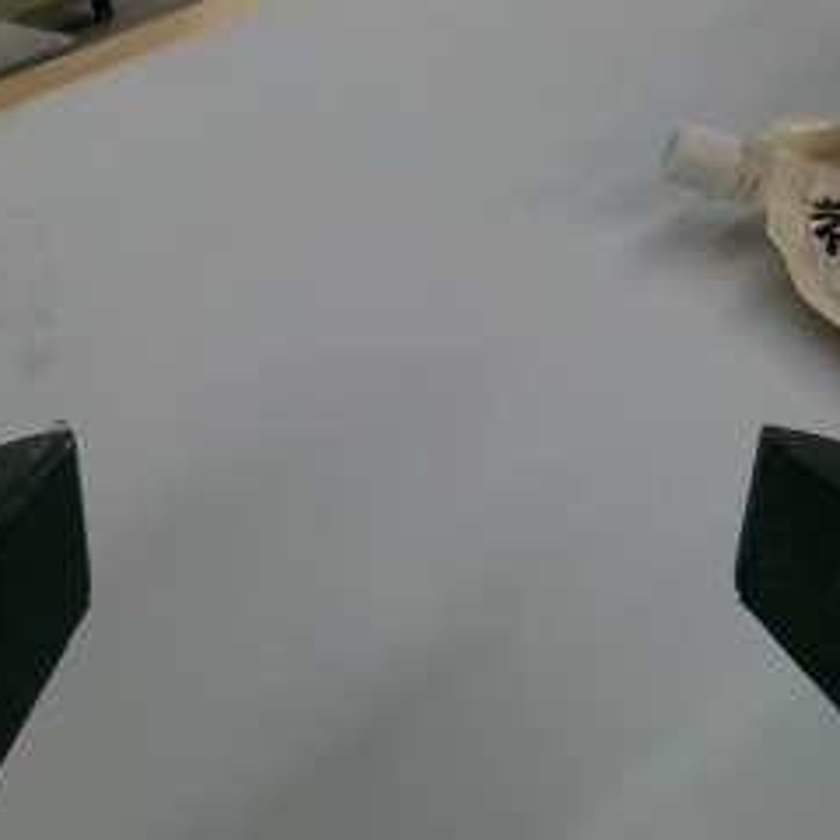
> Would a 6 centimeters gap between the fingers be wide enough for the white cap at 701,166?
Yes.
> For the white cap at 701,166 to end up horizontally centred in the image, which way sideways does it need to move?
Left.
